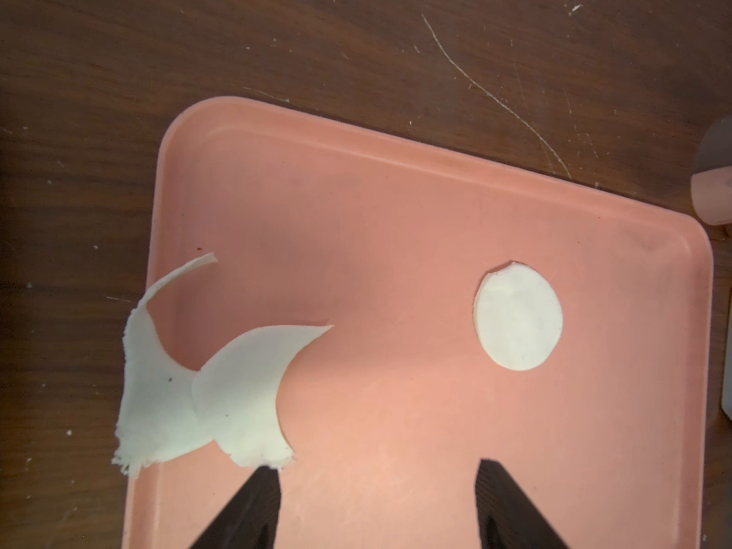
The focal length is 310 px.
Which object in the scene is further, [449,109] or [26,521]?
[449,109]

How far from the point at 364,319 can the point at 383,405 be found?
0.05 m

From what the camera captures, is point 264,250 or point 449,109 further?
point 449,109

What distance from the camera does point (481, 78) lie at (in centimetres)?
21.3

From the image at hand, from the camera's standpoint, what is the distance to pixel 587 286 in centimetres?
22.7

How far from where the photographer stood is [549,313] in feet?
0.70

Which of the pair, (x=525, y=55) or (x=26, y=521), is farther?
(x=525, y=55)

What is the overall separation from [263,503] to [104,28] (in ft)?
0.67

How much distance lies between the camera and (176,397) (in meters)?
0.14

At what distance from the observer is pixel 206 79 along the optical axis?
0.16m

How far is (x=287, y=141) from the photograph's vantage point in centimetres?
17.1

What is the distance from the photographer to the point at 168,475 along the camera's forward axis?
5.62 inches

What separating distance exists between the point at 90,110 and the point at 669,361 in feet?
1.34

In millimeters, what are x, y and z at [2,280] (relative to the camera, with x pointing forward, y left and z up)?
(131, 157, -2)

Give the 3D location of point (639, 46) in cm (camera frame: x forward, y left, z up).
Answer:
(26.0, -22.0, 17.1)

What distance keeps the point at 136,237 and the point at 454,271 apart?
17.4 centimetres

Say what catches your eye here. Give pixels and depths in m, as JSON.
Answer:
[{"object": "ragged scrap", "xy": [190, 389], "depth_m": 0.139}, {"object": "pink tray", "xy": [398, 142], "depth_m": 0.185}]

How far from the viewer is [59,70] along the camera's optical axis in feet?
0.47
